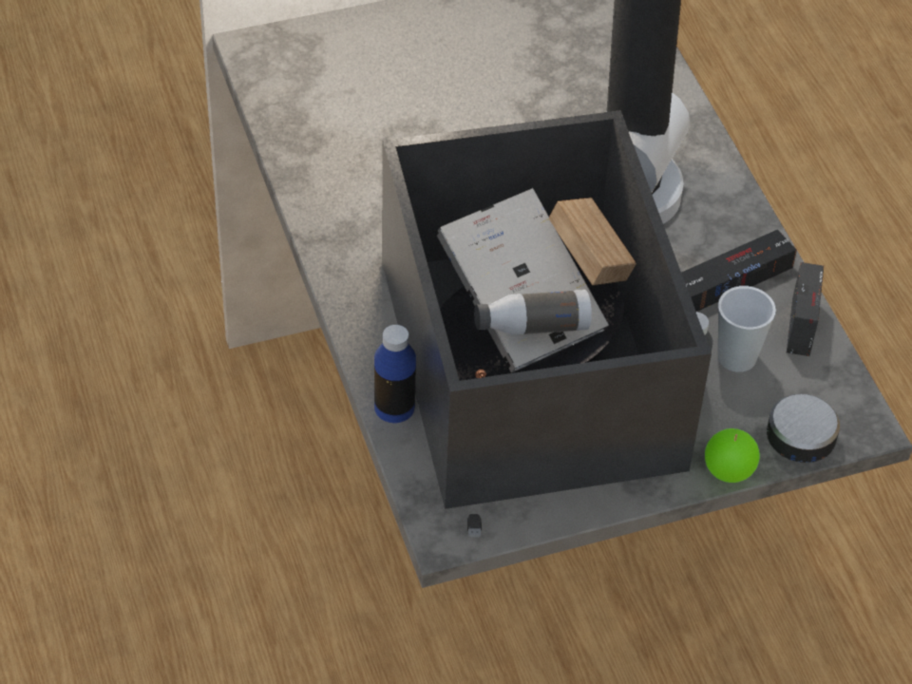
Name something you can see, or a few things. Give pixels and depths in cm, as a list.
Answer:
- cup [743,326]: 270.3 cm
- box [805,309]: 267.4 cm

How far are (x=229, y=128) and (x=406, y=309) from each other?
70.5 centimetres

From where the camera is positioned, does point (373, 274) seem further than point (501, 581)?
No

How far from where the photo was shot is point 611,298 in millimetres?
2665

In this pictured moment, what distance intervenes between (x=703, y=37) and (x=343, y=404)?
1.125 m

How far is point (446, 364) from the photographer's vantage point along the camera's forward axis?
2404 millimetres

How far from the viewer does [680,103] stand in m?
2.805

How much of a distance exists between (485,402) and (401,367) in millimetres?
180

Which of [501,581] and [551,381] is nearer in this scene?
[551,381]

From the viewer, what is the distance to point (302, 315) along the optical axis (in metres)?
3.593

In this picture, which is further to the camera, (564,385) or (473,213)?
(473,213)

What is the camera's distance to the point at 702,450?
8.577ft

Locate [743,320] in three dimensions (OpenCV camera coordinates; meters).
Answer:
(0.359, -0.027, 2.697)

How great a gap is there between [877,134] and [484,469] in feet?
5.681

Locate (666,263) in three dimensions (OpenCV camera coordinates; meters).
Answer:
(0.245, -0.091, 2.513)

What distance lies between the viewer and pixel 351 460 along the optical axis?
135.94 inches

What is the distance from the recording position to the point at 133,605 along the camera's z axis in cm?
326.3

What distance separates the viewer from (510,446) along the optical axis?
2.479 m
